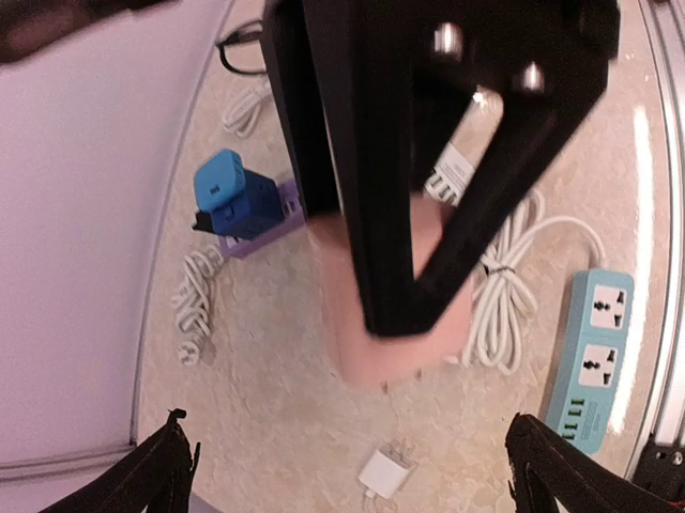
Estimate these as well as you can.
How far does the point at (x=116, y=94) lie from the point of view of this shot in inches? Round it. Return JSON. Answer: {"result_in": 20}
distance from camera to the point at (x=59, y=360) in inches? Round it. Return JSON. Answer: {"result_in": 19}
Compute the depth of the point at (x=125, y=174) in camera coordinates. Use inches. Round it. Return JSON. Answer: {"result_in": 22}
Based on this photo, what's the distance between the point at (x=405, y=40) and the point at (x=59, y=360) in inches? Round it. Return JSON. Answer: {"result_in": 26}
